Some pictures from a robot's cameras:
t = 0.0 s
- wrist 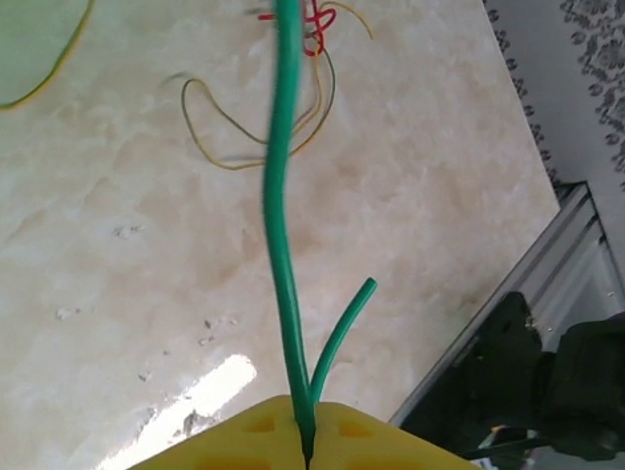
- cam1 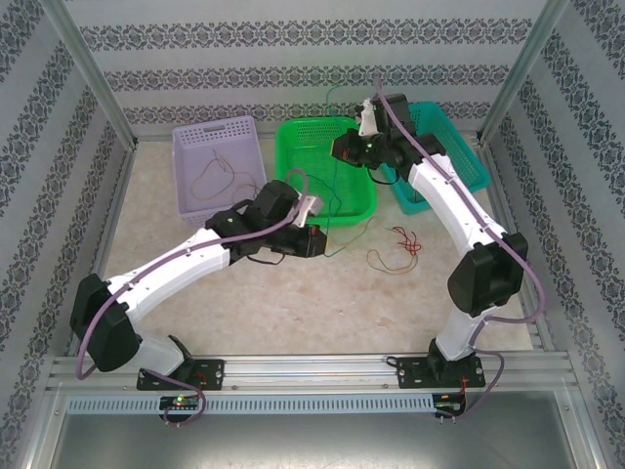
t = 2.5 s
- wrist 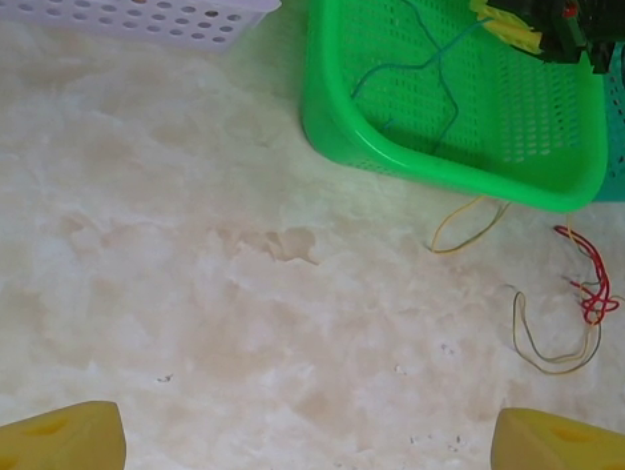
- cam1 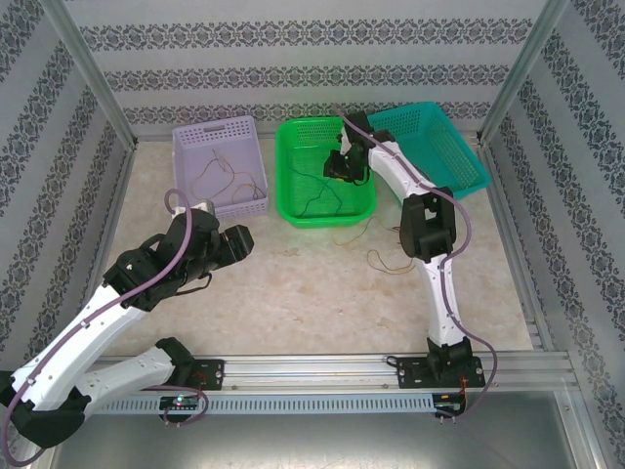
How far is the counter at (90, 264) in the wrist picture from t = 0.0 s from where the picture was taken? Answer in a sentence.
The distance between the lens and the counter at (90, 264) in the wrist picture from t = 0.0 s is 267 mm.
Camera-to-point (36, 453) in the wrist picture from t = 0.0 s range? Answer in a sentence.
Relative to the camera, point (36, 453) in the wrist picture from t = 0.0 s sits at a depth of 242 mm.
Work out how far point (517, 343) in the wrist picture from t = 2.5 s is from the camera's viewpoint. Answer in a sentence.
Measured from the camera, point (517, 343) in the wrist picture from t = 2.5 s is 471 mm away.
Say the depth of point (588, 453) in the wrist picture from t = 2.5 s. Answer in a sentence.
Point (588, 453) in the wrist picture from t = 2.5 s sits 73 mm from the camera.
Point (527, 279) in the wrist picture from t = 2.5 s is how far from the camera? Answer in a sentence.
Point (527, 279) in the wrist picture from t = 2.5 s has a depth from the camera of 494 mm.
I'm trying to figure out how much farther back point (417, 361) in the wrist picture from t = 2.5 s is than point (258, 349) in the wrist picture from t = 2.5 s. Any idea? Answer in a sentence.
Depth-wise, point (417, 361) in the wrist picture from t = 2.5 s exceeds point (258, 349) in the wrist picture from t = 2.5 s by 60 mm.
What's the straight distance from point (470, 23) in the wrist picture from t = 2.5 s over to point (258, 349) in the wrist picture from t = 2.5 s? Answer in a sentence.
The vector from point (470, 23) in the wrist picture from t = 2.5 s to point (258, 349) in the wrist picture from t = 2.5 s has a length of 383 mm.
